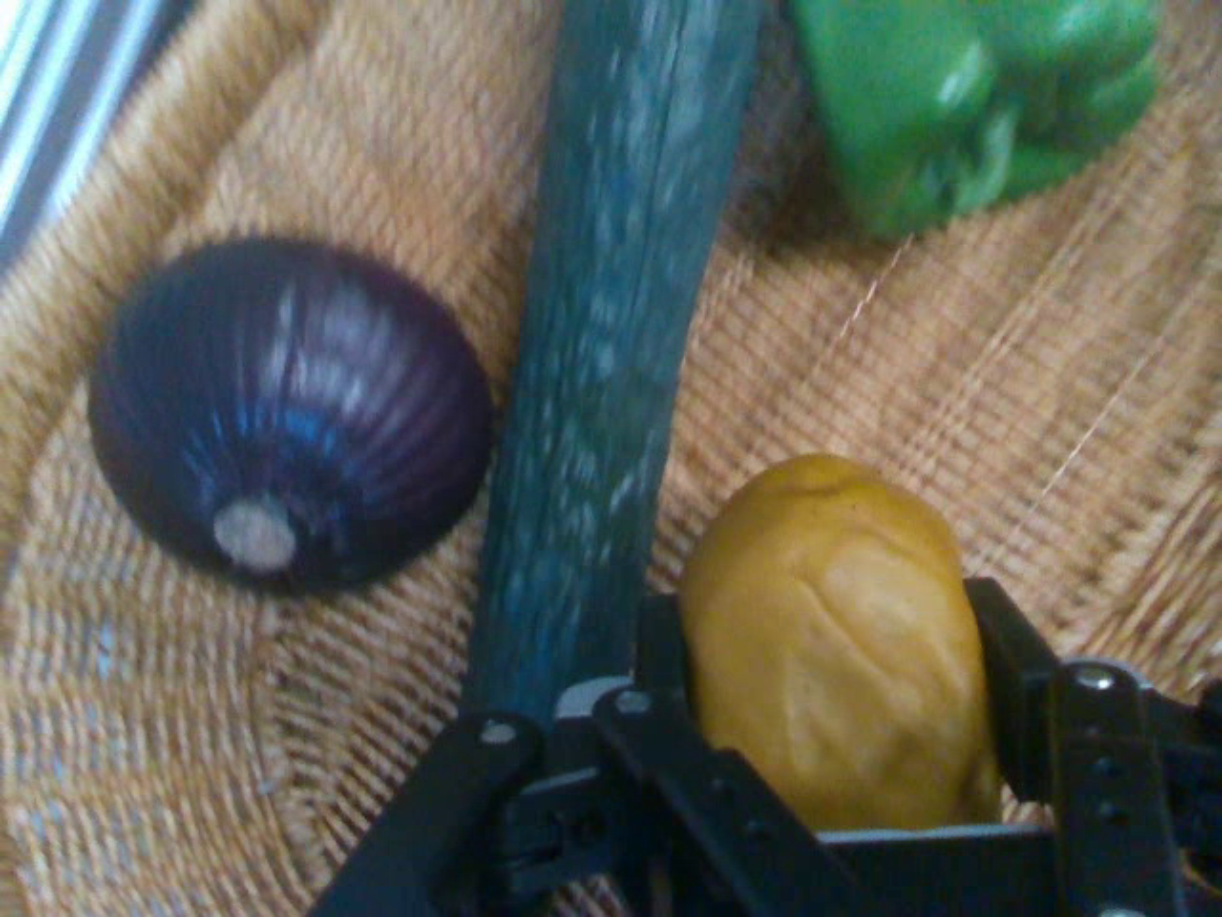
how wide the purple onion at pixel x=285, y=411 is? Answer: 7.7 cm
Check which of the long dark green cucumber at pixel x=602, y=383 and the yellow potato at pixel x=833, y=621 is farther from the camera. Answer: the long dark green cucumber
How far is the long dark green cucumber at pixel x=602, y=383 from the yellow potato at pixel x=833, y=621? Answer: 8.3 cm
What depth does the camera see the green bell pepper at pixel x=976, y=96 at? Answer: 21.5 cm
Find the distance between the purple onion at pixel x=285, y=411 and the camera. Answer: 21.2 cm
